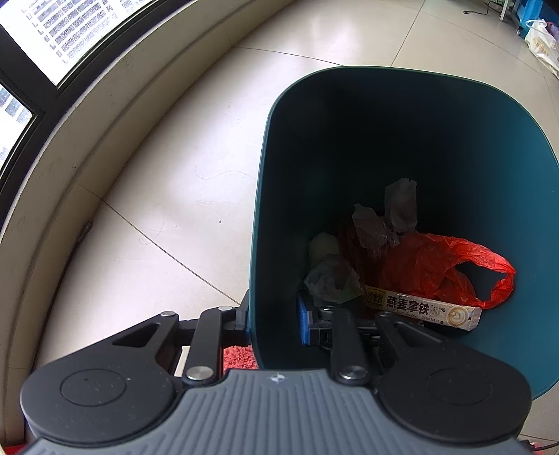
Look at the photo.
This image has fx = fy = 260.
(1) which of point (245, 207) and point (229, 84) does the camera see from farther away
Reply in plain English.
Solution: It would be point (229, 84).
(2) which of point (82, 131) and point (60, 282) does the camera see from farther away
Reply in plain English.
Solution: It would be point (60, 282).
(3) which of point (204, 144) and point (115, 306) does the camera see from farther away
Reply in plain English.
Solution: It would be point (204, 144).
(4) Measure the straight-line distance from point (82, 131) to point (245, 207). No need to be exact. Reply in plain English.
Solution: Straight line: 460 mm.
